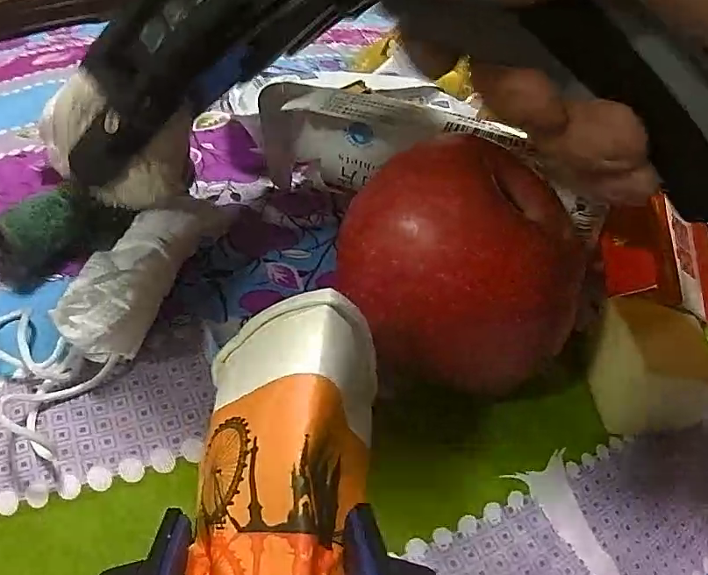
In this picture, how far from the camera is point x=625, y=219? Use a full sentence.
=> Point x=625, y=219 appears at a camera distance of 187 millimeters.
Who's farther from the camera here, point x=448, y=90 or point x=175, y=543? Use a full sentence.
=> Checking point x=448, y=90 against point x=175, y=543, the farther from the camera turns out to be point x=448, y=90.
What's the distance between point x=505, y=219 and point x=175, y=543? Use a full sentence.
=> Point x=505, y=219 and point x=175, y=543 are 111 millimeters apart.
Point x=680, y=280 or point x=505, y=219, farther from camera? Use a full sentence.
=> For point x=680, y=280 versus point x=505, y=219, the deeper object is point x=680, y=280.
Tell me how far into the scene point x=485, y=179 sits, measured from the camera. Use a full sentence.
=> The depth at point x=485, y=179 is 145 millimeters.
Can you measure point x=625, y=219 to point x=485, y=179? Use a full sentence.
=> Measured point to point, point x=625, y=219 and point x=485, y=179 are 79 millimeters apart.
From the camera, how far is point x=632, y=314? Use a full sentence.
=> The image puts point x=632, y=314 at a depth of 174 millimeters.
